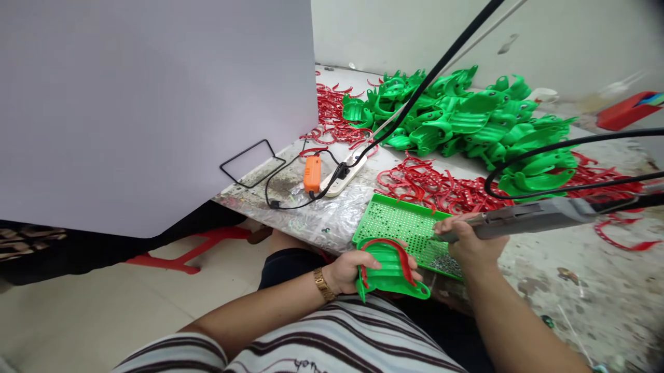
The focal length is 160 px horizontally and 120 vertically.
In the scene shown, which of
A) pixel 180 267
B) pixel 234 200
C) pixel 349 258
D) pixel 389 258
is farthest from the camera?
pixel 180 267

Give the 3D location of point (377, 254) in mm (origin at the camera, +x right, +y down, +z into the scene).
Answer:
(75, 141, 262)

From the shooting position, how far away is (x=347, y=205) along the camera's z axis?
0.39m

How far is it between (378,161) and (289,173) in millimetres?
266

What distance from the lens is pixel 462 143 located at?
0.49 m

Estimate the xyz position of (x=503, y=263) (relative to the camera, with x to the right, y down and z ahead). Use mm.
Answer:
(343, 196, 321)

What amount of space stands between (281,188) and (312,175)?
3.74 inches

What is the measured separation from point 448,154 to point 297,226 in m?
0.52

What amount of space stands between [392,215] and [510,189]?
0.34 m

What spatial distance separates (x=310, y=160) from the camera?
421 millimetres

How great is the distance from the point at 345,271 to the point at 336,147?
1.443ft

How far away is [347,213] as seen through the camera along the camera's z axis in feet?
1.23

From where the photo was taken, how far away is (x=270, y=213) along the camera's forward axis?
1.243 feet

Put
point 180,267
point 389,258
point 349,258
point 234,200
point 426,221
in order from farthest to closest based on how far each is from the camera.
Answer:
point 180,267, point 234,200, point 426,221, point 389,258, point 349,258

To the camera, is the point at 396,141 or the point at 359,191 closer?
the point at 359,191

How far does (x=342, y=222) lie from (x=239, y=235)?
3.046 feet

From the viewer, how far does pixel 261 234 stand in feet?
3.33

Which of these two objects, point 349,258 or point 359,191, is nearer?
point 349,258

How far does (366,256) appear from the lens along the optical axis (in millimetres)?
216

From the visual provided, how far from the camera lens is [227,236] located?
996 millimetres

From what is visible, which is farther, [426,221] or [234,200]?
[234,200]

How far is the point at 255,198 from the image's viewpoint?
0.40 m

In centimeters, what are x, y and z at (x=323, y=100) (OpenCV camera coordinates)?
(-2.8, -45.5, 63.2)
